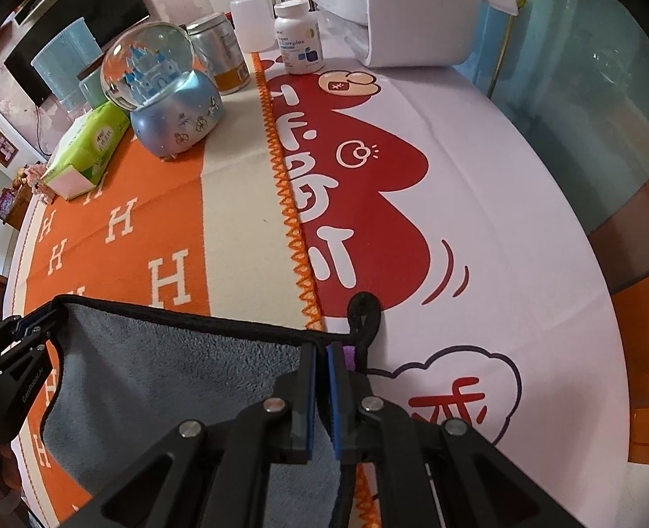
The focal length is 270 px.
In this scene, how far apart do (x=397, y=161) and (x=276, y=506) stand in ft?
0.888

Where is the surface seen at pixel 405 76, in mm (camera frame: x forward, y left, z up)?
(266, -100, 231)

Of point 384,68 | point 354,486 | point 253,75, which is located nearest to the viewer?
point 354,486

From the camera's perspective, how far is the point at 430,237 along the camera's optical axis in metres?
0.182

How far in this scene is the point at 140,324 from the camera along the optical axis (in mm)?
171

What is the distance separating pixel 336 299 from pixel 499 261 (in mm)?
123

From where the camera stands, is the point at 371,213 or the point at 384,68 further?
the point at 384,68

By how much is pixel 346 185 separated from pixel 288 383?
0.515 ft

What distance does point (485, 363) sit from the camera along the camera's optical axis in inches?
5.70

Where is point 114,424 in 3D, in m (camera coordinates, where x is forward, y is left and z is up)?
(0.143, 0.172, -0.129)

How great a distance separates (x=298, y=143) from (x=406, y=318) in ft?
0.578

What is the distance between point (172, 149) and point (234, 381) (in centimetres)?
23.2

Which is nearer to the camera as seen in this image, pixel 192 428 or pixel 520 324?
pixel 192 428

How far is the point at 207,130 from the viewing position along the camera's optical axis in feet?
0.790

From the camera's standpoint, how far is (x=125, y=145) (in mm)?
289

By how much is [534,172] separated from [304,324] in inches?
10.05

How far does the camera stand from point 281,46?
0.250 meters

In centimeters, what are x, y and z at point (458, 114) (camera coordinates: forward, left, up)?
(23.3, -14.2, 16.1)

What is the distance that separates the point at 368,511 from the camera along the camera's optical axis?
0.115 m

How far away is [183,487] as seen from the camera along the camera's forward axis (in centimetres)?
4.1

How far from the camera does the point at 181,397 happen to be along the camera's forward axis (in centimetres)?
15.0

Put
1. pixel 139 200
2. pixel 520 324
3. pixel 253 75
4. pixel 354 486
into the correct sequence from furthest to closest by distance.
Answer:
pixel 253 75 → pixel 139 200 → pixel 520 324 → pixel 354 486

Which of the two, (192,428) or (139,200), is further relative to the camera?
(139,200)
